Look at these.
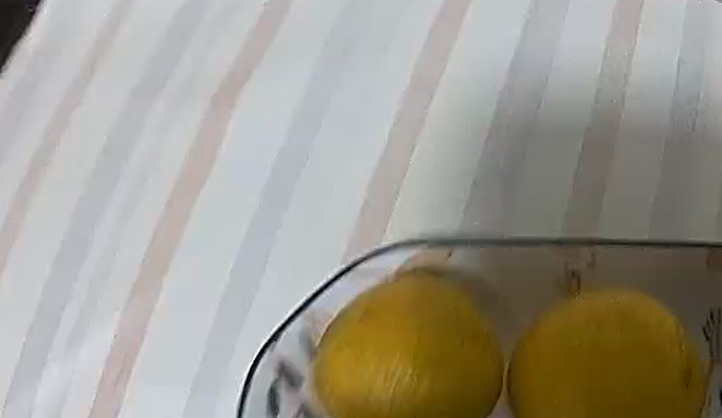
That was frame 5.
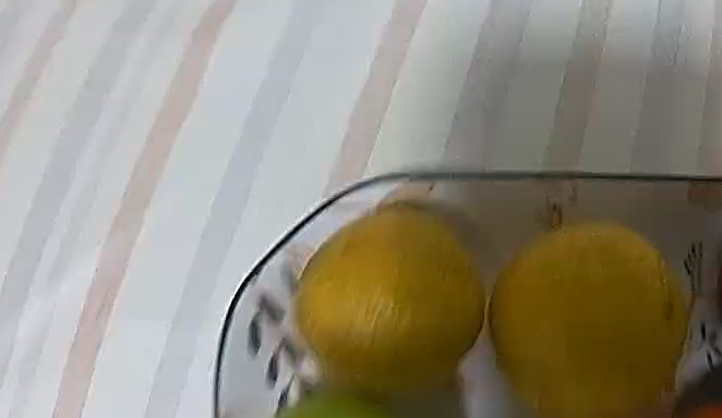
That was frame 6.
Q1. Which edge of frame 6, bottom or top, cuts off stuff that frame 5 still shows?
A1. top

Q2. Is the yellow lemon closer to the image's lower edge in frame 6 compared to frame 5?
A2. no

